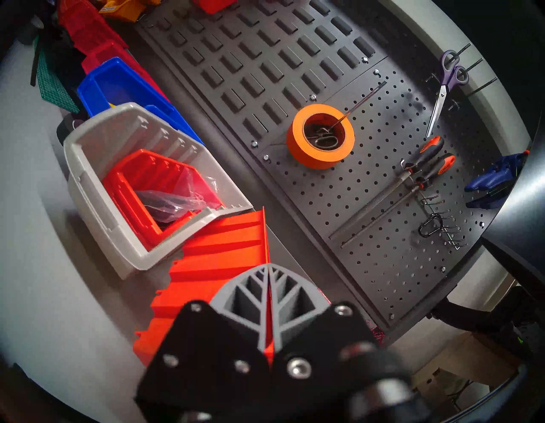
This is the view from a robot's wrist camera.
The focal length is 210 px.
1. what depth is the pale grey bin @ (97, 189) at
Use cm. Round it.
Approx. 16 cm.
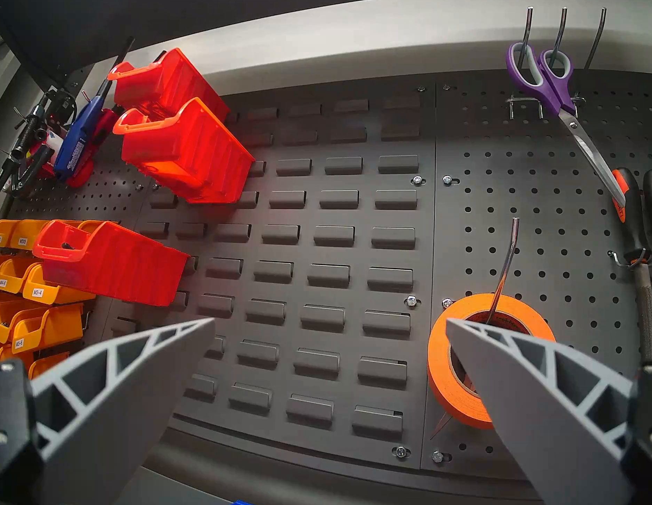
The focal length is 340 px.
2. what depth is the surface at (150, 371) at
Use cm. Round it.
Approx. 8 cm.
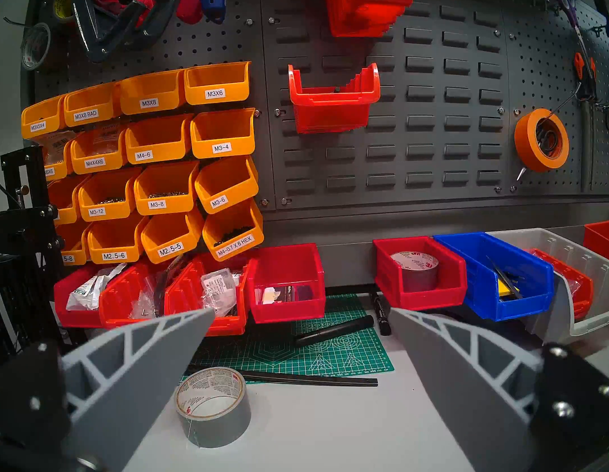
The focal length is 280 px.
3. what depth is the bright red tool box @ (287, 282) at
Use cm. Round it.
Approx. 50 cm.
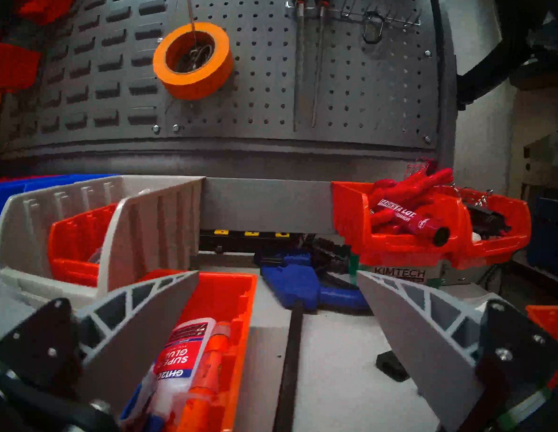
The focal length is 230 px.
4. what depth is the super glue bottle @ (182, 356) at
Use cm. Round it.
Approx. 16 cm.
